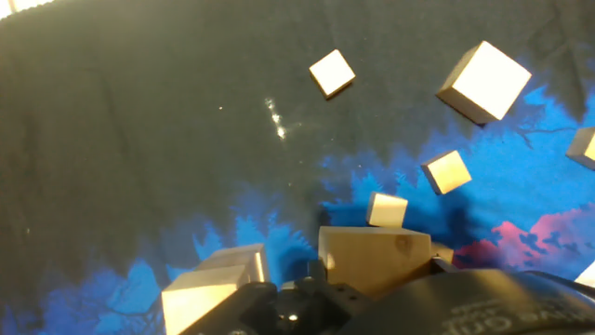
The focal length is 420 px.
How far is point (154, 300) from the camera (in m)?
0.420
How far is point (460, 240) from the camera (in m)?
0.415
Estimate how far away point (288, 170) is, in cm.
41.4
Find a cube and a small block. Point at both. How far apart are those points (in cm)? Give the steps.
Cube: pixel (333, 74), depth ≈ 38.2 cm
Small block: pixel (581, 150), depth ≈ 39.0 cm
Offset in the image plane ≈ 24.0 cm
Depth offset = 39.0 - 38.2 = 0.8 cm
Distance = sqrt(offset in the image plane^2 + depth offset^2) = sqrt(24.0^2 + 0.8^2) = 24.0 cm
